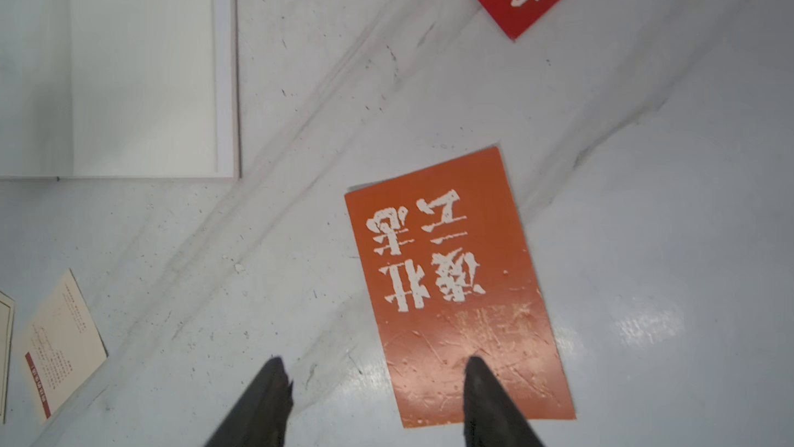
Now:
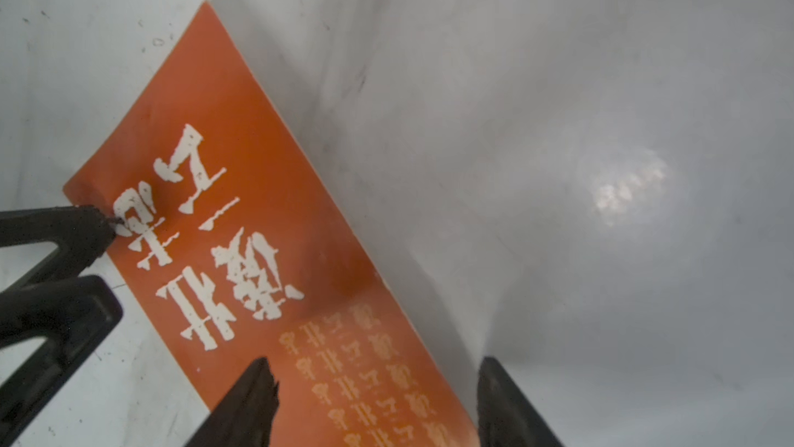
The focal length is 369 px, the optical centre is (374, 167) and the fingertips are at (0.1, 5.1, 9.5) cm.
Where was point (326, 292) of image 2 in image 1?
[501, 293]
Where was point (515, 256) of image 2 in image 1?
[606, 307]
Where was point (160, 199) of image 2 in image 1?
[411, 219]
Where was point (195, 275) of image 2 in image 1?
[413, 265]
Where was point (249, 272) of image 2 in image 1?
[453, 272]
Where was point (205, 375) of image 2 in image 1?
[390, 326]
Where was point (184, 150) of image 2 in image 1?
[443, 200]
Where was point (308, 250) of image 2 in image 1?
[499, 269]
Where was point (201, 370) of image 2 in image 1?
[388, 322]
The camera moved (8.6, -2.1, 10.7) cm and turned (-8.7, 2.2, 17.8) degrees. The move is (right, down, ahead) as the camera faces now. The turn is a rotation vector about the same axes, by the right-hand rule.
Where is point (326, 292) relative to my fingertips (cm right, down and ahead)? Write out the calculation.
In image 1: (501, 293)
Lens distortion: small
Without the rotation = (501, 293) rotated by (8.7, -2.2, -17.8) degrees = (504, 193)
Disparity in x = 504 - 326 = 178 px
Pixels from centre = 504 - 374 = 130 px
Depth = (focal length * move right - pixels from centre * move ahead) / disparity = (369 * 8.6 - 130 * 10.7) / 178 = (3173.4 - 1391) / 178 = 1782.4 / 178 = 10.0 cm
Right of the camera ≈ -1.3 cm
Down from the camera ≈ 3.2 cm
From the fingertips = (right, down, depth) - fingertips = (-1.3, 3.2, 10.0) - (0.1, 5.1, 9.5) = (-1.4, -1.9, 0.5) cm
Between the fingers? maybe
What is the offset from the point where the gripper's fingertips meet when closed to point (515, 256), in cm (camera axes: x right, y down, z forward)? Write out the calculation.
In image 1: (606, 307)
Lens distortion: small
Without the rotation = (606, 307) rotated by (8.7, -2.2, -17.8) degrees = (602, 174)
Disparity in x = 602 - 515 = 87 px
Pixels from centre = 602 - 374 = 228 px
Depth = (focal length * move right - pixels from centre * move ahead) / disparity = (369 * 8.6 - 228 * 10.7) / 87 = (3173.4 - 2439.6) / 87 = 733.8 / 87 = 8.4 cm
Right of the camera = (x - centre x) * depth / focal length = (515 - 374) * 8.4 / 369 = 3.2 cm
Down from the camera = (y - centre y) * depth / focal length = (256 - 167) * 8.4 / 369 = 2.0 cm
From the fingertips = (right, down, depth) - fingertips = (3.2, 2.0, 8.4) - (0.1, 5.1, 9.5) = (3.1, -3.1, -1.1) cm
Between the fingers? no
